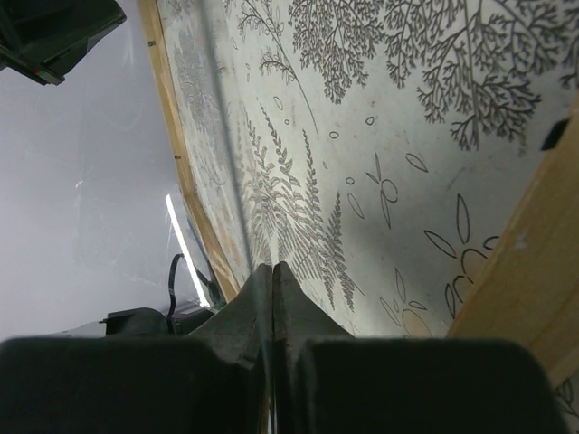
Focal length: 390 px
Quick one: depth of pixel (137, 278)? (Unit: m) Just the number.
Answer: 0.735
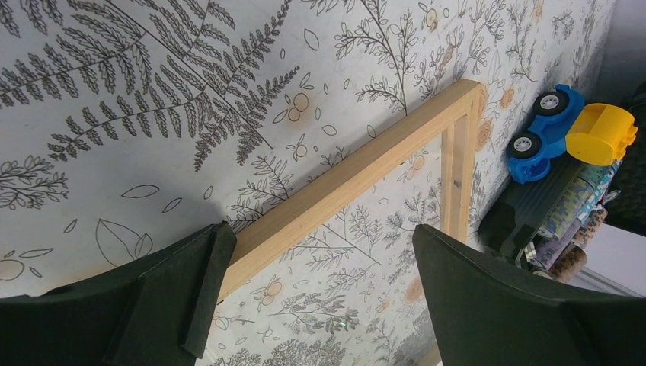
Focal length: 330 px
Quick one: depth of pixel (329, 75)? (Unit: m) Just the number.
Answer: 0.154
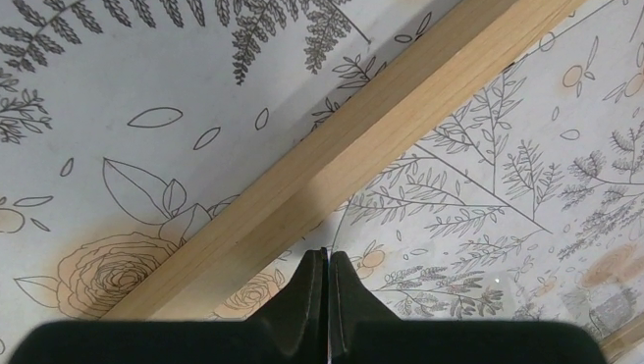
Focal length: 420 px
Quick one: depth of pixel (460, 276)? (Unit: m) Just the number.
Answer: 0.202
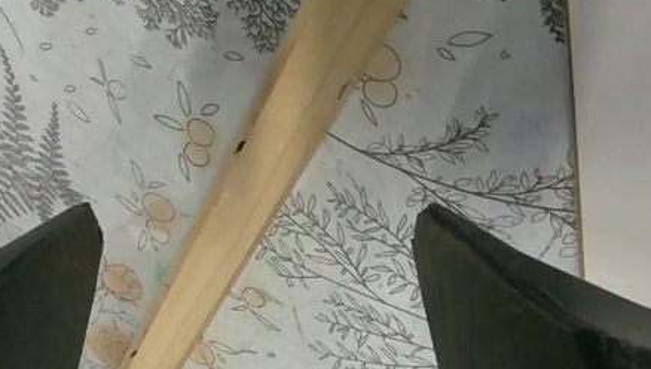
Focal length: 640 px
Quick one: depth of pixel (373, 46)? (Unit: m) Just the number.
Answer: 0.154
